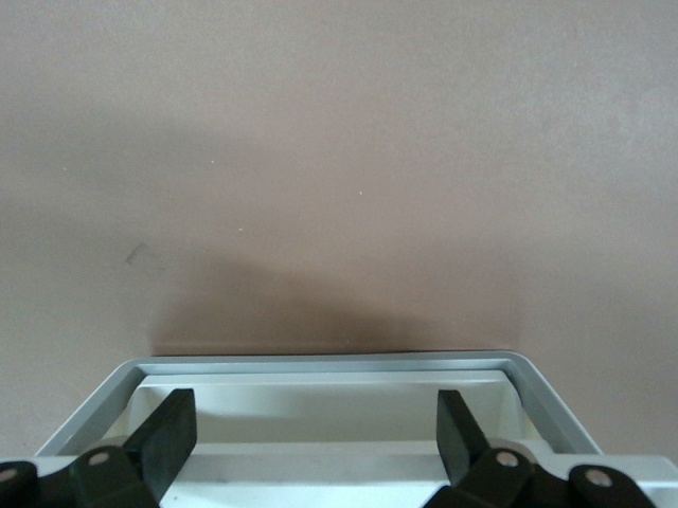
Where along the depth axis is the point at (429, 311), counting from the camera, in cm? Digits only.
28.2

Where along the depth axis is the drawer at (319, 398), counting from the camera, in cm? Digits only.
27.6

Where along the depth axis is the point at (95, 124), counting from the camera, in cm? Digits only.
25.0

Where along the depth axis is the point at (170, 247), counting from the camera, in cm? Digits only.
27.3

Where along the depth axis is the point at (162, 65), counting from the camera, in cm? Digits only.
23.8

Where along the depth axis is the point at (362, 294), counting from the camera, in cm? Digits only.
27.9

What's the depth to the point at (237, 374), in cm? Digits only.
28.1

